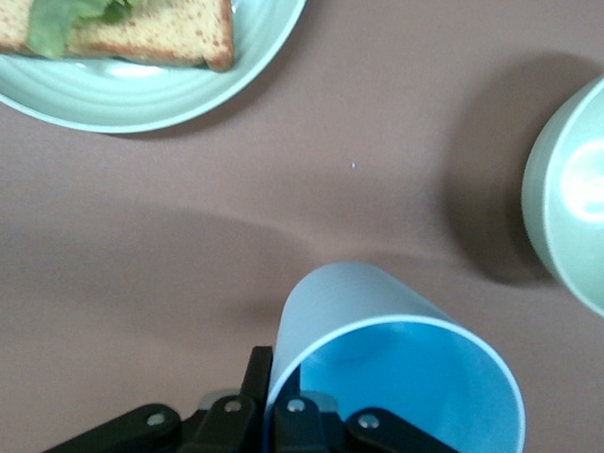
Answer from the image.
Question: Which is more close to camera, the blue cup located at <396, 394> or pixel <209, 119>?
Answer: The blue cup located at <396, 394>.

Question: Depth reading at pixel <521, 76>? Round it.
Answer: 24 cm.

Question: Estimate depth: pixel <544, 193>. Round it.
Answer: 20 cm.

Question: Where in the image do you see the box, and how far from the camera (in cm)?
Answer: I don't see the box anywhere in the frame.

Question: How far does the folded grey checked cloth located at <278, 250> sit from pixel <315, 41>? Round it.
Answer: I don't see any folded grey checked cloth in this image.

